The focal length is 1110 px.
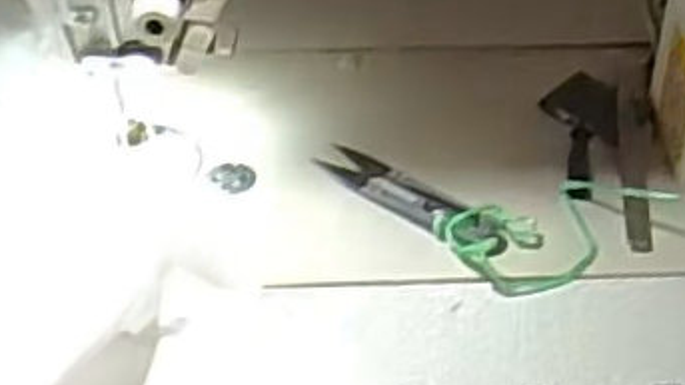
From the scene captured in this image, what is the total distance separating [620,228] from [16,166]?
26.8 centimetres

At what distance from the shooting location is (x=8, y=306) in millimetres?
361

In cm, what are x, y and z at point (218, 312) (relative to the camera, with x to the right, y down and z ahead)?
(-4.8, 4.6, 43.2)

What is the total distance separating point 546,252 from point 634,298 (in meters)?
0.042

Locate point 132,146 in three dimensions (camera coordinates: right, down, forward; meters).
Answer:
(-0.097, -0.021, 0.520)

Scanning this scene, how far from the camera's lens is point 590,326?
0.443 m

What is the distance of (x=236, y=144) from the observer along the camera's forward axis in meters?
0.531

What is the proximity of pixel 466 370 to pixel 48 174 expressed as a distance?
8.26 inches

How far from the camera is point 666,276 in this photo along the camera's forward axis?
1.507ft

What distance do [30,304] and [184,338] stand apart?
72 mm

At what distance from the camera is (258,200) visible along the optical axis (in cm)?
51.0

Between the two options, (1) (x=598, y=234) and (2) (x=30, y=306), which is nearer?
(2) (x=30, y=306)

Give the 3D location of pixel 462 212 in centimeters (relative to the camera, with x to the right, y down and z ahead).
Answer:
(5.2, 0.9, 48.2)

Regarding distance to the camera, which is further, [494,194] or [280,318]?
[494,194]

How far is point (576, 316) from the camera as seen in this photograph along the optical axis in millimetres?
446

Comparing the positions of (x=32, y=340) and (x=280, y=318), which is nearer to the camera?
(x=32, y=340)

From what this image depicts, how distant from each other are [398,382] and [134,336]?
100mm

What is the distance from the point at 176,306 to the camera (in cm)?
42.8

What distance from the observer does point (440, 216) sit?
1.586 feet

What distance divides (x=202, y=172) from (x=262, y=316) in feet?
0.349

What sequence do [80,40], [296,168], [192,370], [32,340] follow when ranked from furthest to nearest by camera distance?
[296,168], [80,40], [192,370], [32,340]

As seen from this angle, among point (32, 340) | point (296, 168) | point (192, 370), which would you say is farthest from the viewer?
point (296, 168)

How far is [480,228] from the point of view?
0.477 m
